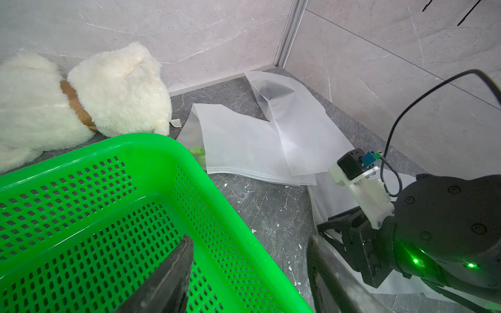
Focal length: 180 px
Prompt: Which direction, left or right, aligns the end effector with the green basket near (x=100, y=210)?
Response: left

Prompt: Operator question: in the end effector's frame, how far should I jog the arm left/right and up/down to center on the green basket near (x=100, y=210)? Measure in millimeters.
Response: left: 204 and down: 89

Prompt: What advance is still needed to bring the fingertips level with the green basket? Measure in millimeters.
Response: 115

